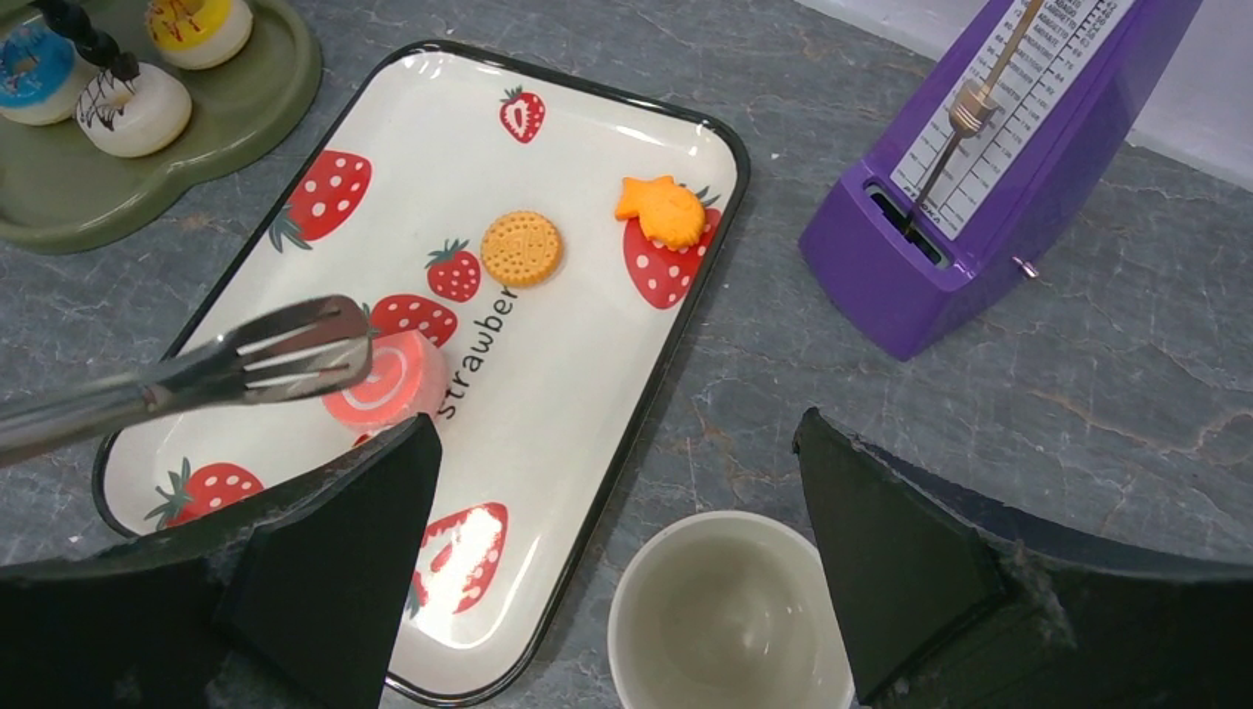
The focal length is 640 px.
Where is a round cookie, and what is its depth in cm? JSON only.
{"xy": [519, 250], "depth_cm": 37.0}
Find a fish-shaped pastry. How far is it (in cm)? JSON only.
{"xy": [655, 200], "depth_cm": 37.0}
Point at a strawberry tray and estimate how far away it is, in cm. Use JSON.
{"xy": [476, 136], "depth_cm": 41.7}
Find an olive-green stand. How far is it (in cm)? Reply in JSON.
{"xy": [80, 195], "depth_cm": 41.5}
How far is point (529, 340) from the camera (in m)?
0.361
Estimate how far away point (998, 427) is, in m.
0.327
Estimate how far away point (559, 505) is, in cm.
32.5
